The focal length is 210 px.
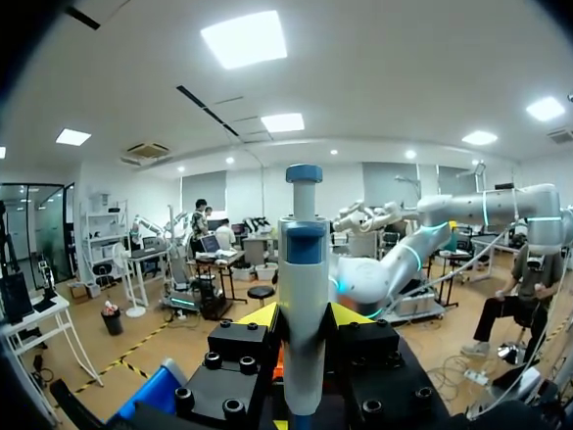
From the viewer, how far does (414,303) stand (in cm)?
173.7

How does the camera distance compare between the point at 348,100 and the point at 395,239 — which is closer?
the point at 348,100

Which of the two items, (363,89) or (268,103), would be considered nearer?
(363,89)

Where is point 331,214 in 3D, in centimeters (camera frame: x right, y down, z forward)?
(112.1, -2.7, 510.8)

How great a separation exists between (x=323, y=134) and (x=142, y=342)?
411.1 cm

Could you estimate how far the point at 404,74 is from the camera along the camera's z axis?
5.055 ft

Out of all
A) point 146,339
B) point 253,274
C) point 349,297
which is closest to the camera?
point 349,297

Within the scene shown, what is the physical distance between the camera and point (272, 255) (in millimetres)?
4161

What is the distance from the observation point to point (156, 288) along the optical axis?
310.3 centimetres

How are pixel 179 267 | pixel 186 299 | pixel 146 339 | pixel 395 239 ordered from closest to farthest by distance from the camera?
pixel 146 339 < pixel 186 299 < pixel 179 267 < pixel 395 239

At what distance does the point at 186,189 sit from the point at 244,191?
5.791 ft

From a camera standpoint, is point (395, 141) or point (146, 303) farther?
point (395, 141)

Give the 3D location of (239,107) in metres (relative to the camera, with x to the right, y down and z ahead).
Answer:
(-0.632, -1.413, 2.419)

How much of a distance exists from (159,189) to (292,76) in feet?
16.704

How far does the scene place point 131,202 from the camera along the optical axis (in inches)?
162.70

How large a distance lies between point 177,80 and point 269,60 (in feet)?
3.091

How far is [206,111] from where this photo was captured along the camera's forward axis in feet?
7.768

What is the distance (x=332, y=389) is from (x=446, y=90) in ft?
9.364

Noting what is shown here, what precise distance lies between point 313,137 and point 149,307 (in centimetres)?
398.7

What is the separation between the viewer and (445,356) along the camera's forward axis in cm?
106.5

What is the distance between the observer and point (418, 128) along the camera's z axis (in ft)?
9.364

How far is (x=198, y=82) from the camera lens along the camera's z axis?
66.75 inches

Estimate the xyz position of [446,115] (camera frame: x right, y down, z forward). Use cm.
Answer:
(229.8, -153.5, 212.3)
